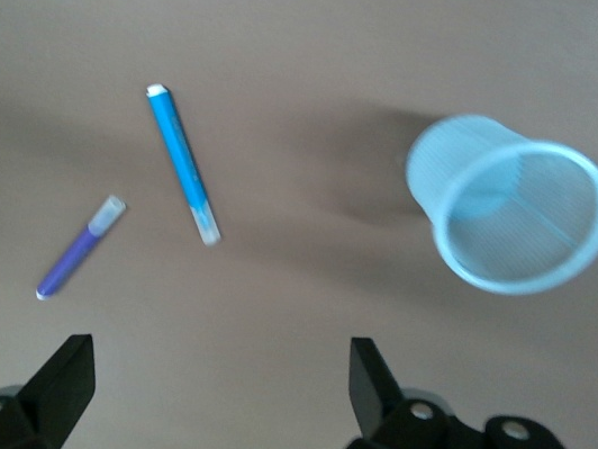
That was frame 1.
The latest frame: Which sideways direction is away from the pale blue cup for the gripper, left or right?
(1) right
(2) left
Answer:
(2)
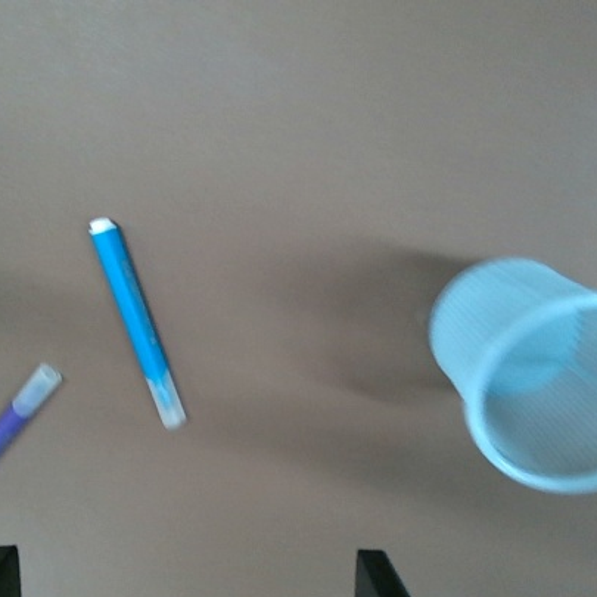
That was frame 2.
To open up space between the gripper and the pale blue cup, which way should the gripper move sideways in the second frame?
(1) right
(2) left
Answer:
(2)
